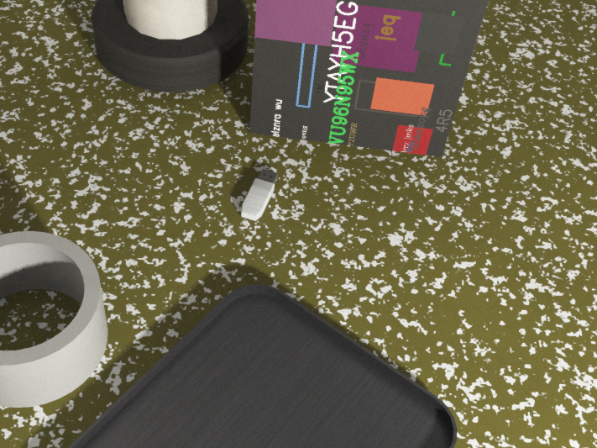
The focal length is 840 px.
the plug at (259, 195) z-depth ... 605mm
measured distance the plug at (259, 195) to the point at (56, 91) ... 196mm
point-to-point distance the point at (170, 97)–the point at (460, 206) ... 244mm
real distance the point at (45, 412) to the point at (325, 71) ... 296mm
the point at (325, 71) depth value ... 602mm
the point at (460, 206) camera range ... 625mm
